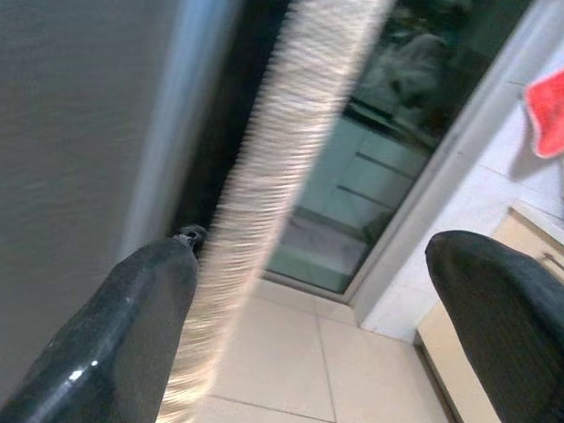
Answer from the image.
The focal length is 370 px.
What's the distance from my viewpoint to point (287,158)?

10.0 cm

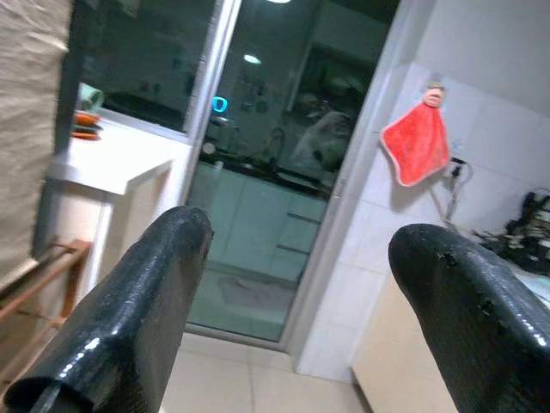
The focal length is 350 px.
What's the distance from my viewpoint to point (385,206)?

121.0 cm

